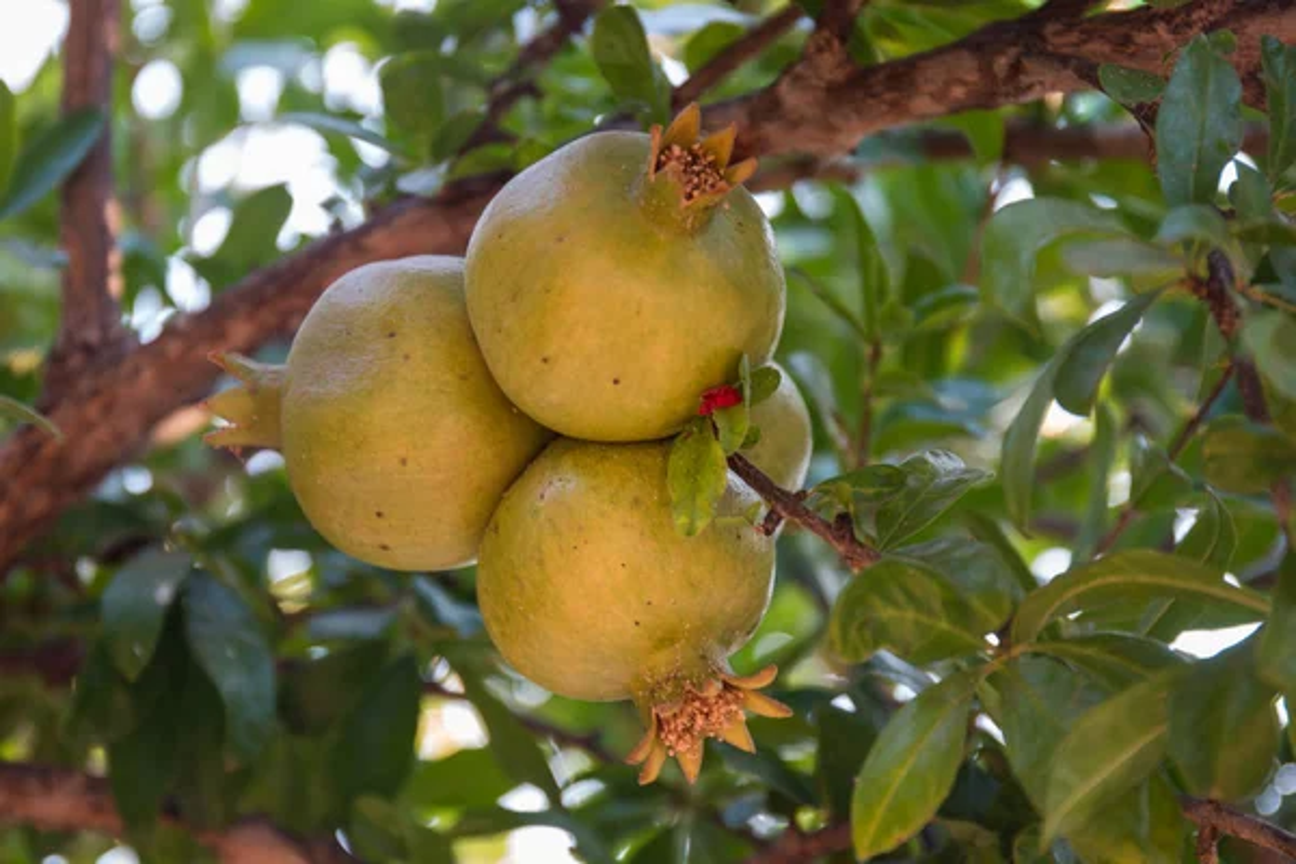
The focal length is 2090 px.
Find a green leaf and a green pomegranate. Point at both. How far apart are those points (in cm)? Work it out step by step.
Green leaf: pixel (1130, 588), depth ≈ 47.0 cm
Green pomegranate: pixel (385, 417), depth ≈ 51.5 cm
Gap in the image plane ≈ 17.8 cm
Depth gap = 51.5 − 47.0 = 4.5 cm
Total distance = √(gap in the image plane² + depth gap²) = √(17.8² + 4.5²) = 18.4 cm
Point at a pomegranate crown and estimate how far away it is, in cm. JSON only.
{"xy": [703, 722], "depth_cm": 50.6}
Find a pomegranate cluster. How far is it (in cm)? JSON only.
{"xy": [558, 424], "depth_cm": 50.1}
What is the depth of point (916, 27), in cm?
65.2
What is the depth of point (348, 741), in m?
0.710
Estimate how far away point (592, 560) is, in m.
0.490
